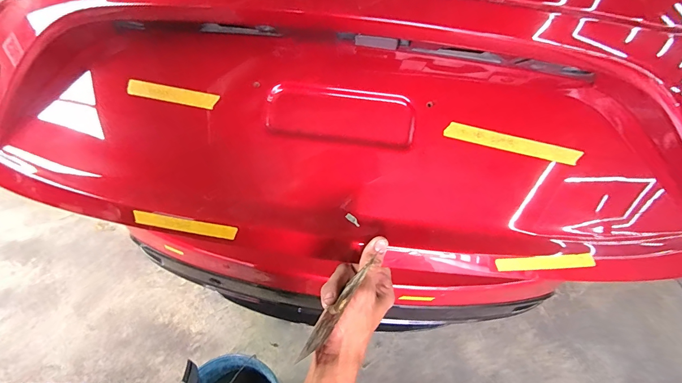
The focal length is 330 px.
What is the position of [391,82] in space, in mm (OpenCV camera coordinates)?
(69, -149, 454)

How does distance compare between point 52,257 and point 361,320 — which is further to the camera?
point 52,257

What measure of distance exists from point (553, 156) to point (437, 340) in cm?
120.8

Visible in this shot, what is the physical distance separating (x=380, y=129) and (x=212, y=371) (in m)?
1.024

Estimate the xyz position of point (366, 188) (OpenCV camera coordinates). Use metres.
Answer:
(0.031, -0.004, 0.414)

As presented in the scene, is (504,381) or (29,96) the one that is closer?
(29,96)

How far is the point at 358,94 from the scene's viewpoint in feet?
1.319

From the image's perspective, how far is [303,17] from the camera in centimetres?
31.5

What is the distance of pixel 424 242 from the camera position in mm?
401

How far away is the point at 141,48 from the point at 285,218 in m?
0.278

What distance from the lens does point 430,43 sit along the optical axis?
0.338 m

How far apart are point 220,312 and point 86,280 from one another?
0.634 meters

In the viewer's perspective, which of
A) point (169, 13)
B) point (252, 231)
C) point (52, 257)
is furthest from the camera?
point (52, 257)

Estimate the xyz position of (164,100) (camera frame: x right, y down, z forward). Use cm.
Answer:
(-21.9, -11.3, 41.5)

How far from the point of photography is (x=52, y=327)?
137.7cm

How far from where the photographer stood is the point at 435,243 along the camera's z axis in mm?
399

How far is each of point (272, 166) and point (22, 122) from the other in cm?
36.1

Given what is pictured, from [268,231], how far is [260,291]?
720 millimetres

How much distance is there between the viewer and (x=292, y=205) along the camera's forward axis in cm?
41.7

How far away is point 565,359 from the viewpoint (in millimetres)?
1449

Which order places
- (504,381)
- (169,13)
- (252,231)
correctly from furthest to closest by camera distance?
(504,381) > (252,231) > (169,13)

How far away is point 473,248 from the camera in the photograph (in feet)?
1.313

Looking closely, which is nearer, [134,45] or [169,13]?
[169,13]
